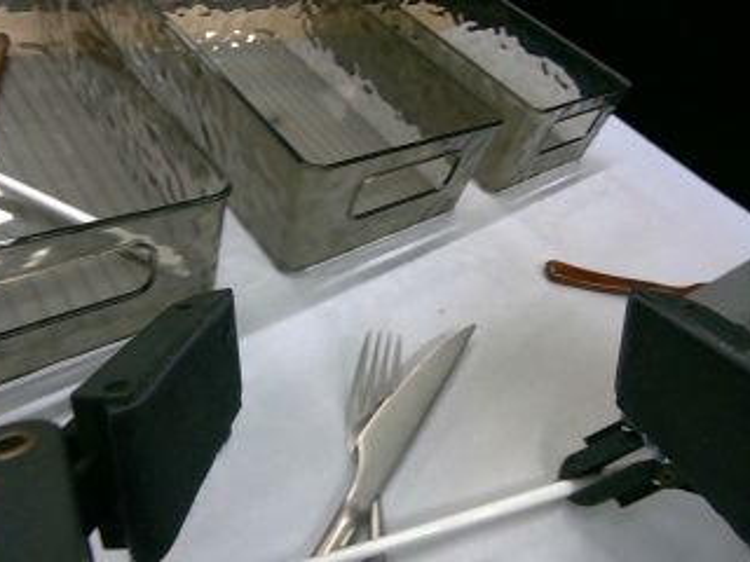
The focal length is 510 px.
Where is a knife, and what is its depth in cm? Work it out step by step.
Position in the image: (387, 434)
Edges: (368, 424), (406, 447)
Span in pixels = √((406 - 368)² + (447 - 424)²) = 44 px
Real span ≈ 2.1 cm
Depth = focal length · real span / span in pixels = 510 · 2.1 / 44 = 24.3 cm
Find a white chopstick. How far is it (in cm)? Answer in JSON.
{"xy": [551, 492], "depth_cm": 23.5}
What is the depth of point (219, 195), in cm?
20.0
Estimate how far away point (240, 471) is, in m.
0.21
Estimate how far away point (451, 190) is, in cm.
34.2
